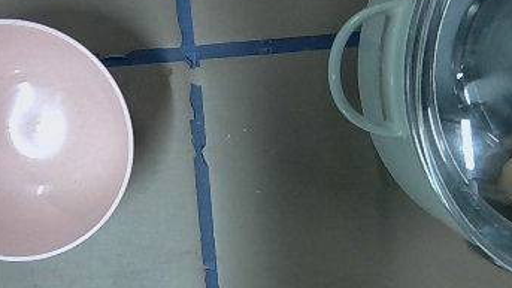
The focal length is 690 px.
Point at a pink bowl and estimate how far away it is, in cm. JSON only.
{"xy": [12, 132], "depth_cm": 48.1}
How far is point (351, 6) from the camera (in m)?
0.47
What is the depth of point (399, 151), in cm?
39.7
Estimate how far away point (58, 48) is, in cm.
42.6
